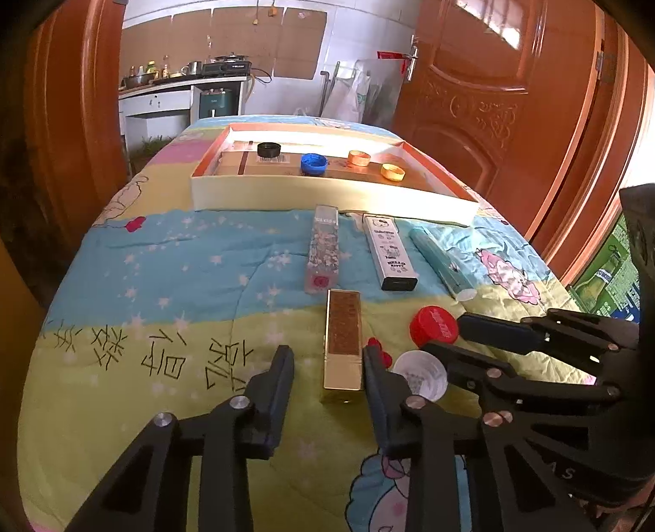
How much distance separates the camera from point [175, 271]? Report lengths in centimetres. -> 15.1 cm.
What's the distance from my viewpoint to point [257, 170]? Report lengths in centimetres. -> 26.8 cm.
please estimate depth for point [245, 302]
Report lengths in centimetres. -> 14.6 cm.
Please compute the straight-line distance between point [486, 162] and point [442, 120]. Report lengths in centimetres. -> 26.7 cm.
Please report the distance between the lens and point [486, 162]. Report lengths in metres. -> 0.618 m.
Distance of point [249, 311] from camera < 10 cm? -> No.
